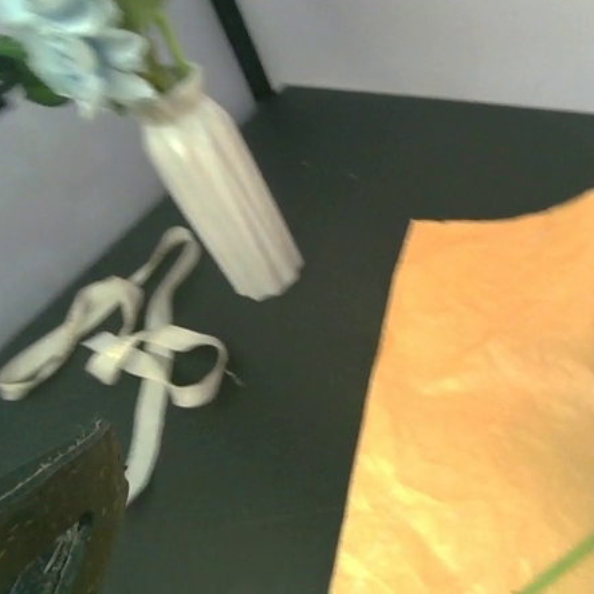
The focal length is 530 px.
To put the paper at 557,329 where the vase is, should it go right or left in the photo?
Left
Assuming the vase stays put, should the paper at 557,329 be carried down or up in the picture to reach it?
Up
